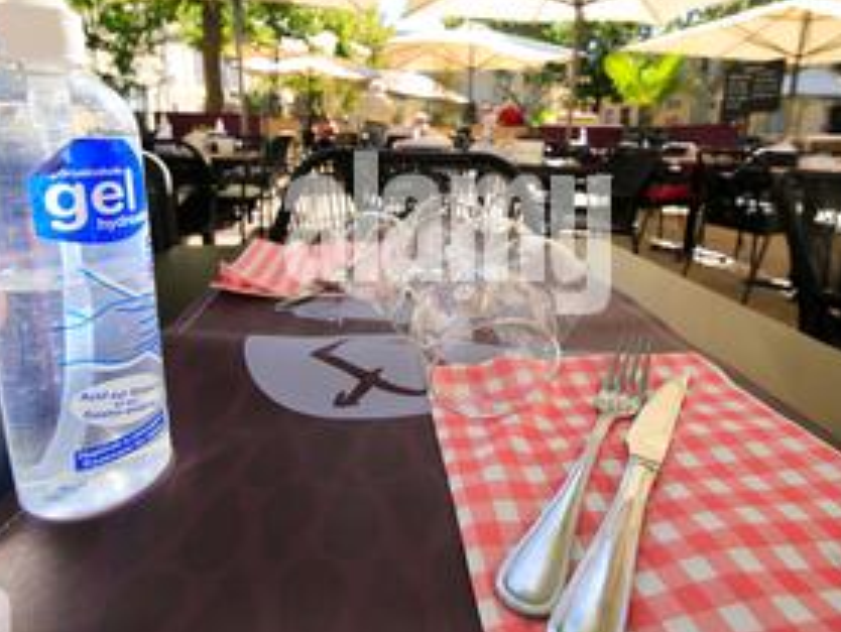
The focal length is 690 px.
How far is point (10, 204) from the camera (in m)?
0.32
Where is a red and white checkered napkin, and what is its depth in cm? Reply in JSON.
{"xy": [730, 542], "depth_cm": 29.1}
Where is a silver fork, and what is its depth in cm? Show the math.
Position in the image: (564, 509)
Edges: (518, 612), (645, 343)
Apparent span = sqrt((645 - 518)^2 + (612 - 343)^2) = 297 px
Real span: about 11.9 cm
Depth = focal length * real span / apparent span = 690 * 11.9 / 297 = 27.6 cm
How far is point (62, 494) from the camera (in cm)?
30.4
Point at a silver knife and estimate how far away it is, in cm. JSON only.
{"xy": [615, 548], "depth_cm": 27.5}
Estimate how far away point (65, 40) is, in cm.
30.4
